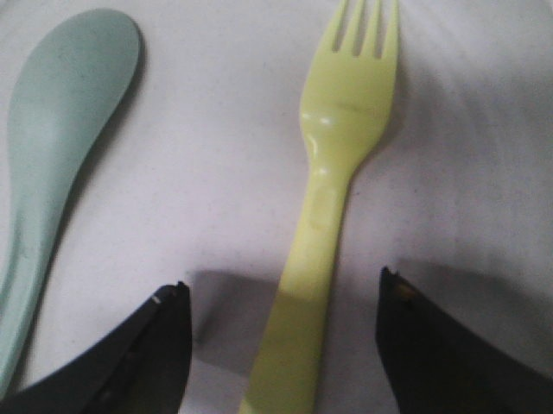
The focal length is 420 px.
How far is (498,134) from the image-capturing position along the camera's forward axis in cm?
12.8

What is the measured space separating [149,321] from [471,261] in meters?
0.092

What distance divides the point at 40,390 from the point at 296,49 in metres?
0.112

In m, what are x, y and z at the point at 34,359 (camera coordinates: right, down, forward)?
(-0.077, 0.052, 0.138)

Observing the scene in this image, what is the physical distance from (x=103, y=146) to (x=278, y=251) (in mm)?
67

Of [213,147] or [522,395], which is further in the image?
[213,147]

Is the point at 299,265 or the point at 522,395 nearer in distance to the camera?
the point at 522,395

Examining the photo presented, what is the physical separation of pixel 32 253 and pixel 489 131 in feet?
0.478

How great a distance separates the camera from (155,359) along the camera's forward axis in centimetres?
8.9

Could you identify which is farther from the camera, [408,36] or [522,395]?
[408,36]

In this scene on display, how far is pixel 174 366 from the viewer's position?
10.1 cm

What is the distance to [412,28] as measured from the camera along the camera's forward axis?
13.2 cm

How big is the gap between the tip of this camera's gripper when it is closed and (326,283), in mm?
17

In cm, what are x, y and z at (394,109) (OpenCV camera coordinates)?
(3.7, -2.7, 13.2)

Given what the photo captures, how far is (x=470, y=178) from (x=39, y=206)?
0.433 feet

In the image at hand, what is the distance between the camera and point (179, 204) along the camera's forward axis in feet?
0.449

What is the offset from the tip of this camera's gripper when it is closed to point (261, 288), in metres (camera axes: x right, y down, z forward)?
(-0.007, -0.003, 0.017)

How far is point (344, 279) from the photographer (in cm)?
13.1

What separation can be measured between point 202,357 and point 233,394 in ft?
0.048

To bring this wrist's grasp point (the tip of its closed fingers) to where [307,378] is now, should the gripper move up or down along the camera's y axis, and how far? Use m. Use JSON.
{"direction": "down", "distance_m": 0.019}

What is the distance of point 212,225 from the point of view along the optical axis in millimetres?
136

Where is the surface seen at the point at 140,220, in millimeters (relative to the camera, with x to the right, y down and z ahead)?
(-43, 8, 137)

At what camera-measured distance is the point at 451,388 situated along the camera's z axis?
72 mm

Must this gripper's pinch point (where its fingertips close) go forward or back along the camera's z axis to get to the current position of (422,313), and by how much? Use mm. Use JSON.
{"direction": "back", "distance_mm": 25}

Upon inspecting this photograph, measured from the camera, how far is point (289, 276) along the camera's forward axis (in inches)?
5.03
